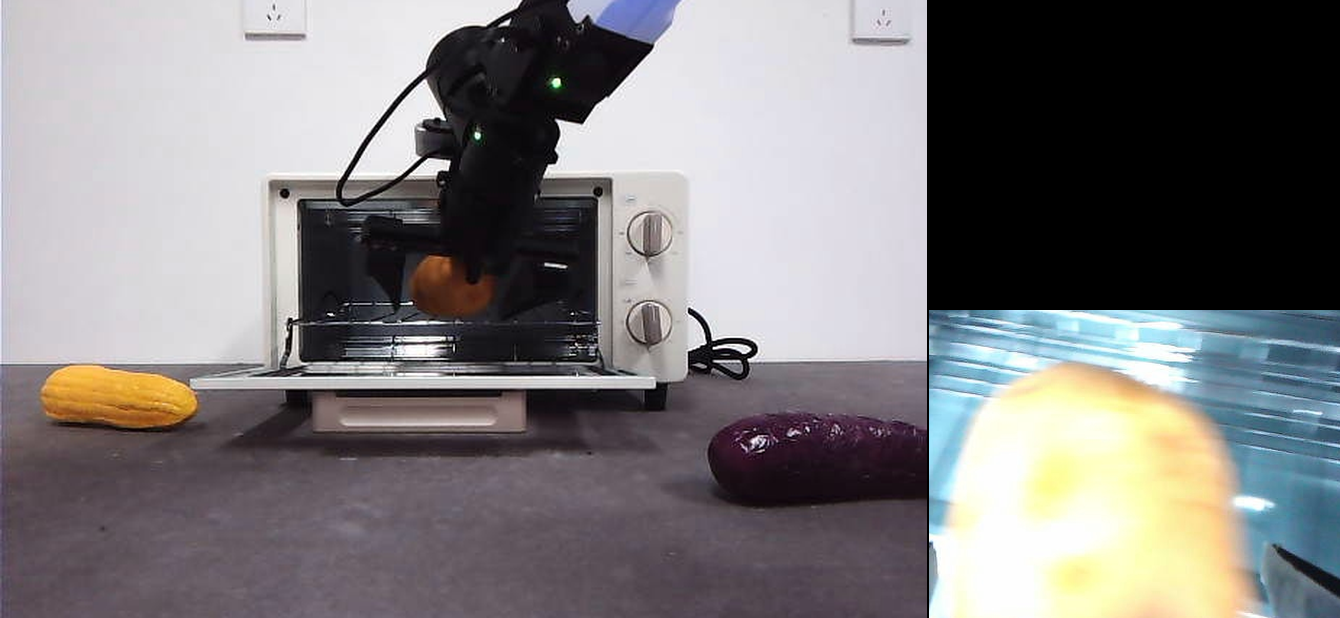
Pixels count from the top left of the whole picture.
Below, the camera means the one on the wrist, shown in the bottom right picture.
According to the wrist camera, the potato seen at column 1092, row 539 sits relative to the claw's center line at 2.9 cm up.
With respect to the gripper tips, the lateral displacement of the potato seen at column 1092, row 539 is 0.3 cm left.
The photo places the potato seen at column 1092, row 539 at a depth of 8.4 cm.
